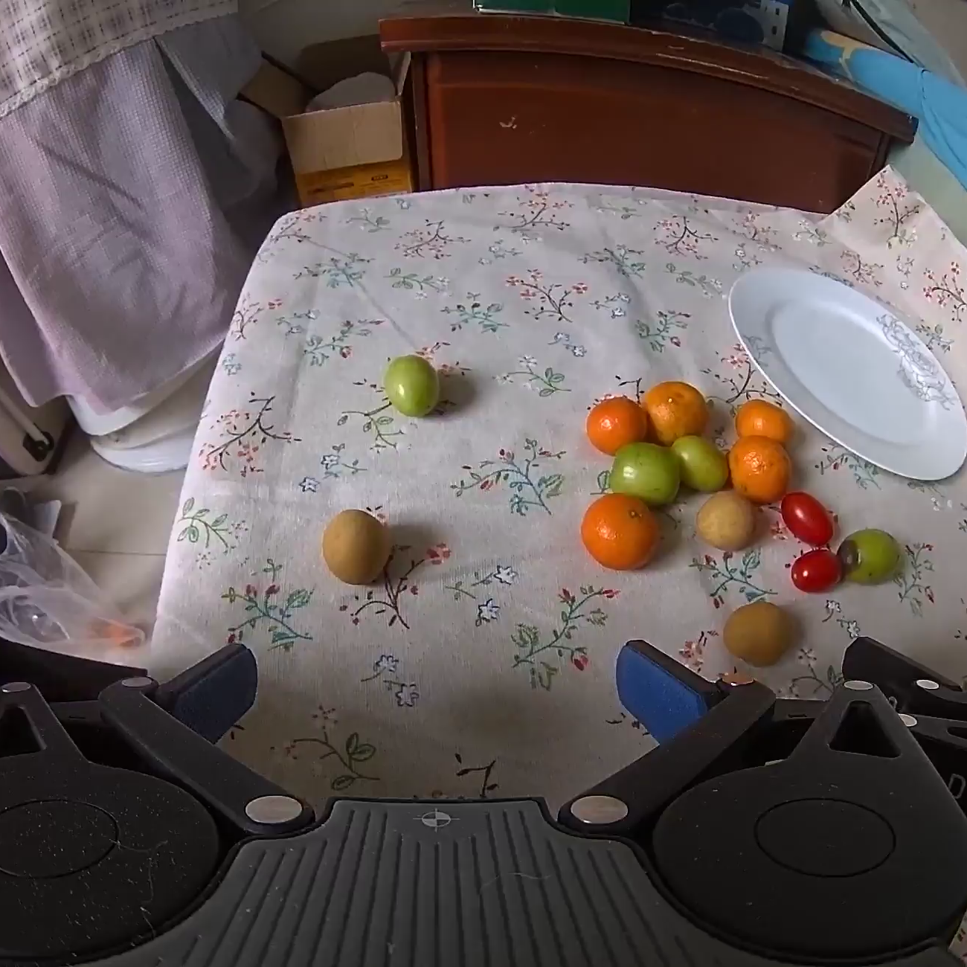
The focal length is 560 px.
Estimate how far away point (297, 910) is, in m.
0.04
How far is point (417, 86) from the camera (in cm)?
34.5
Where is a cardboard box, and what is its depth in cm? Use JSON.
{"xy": [344, 146], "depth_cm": 48.3}
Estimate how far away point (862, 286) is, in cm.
35.1
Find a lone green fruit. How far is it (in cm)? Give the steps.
Location: (411, 385)
Edges: (383, 386), (440, 386)
Apparent size = 440 - 383 = 57 px
Actual size ≈ 2.9 cm
Depth = focal length · actual size / apparent size = 560 · 2.9 / 57 = 28.5 cm
